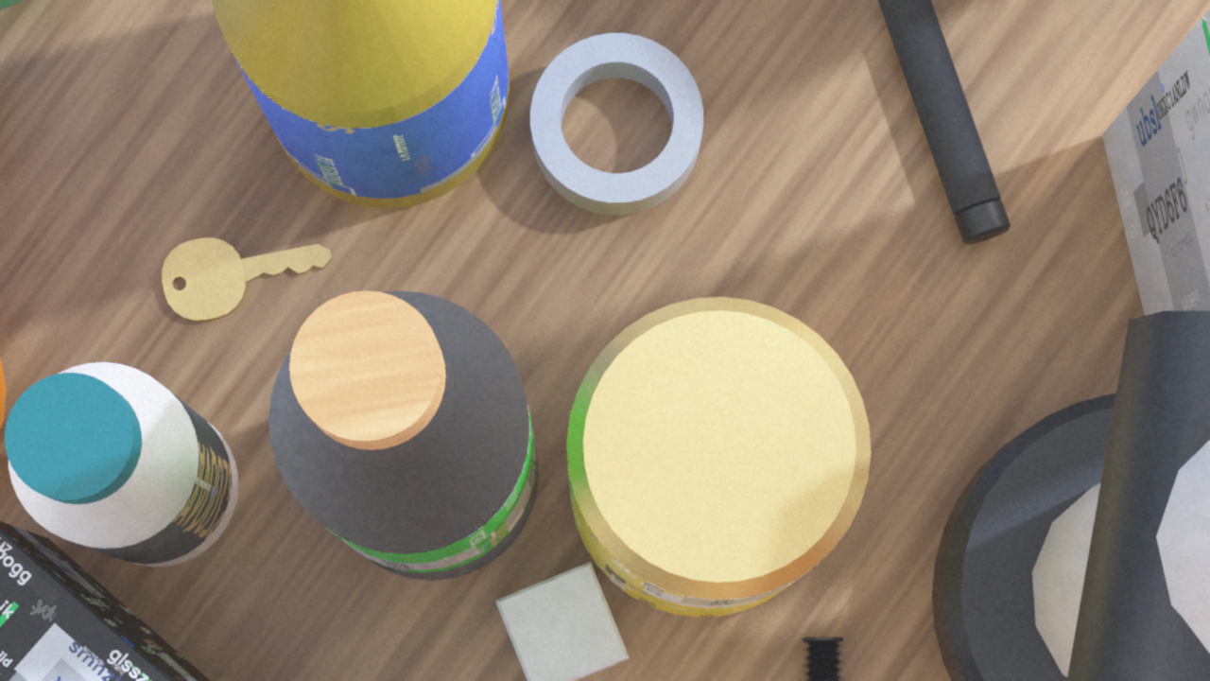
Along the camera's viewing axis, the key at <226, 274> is 776 mm out.
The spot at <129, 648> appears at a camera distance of 685 mm.
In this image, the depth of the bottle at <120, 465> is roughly 639 mm.
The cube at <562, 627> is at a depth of 738 mm.
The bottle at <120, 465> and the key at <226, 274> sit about 145 mm from each other.
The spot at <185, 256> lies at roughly 777 mm from the camera.
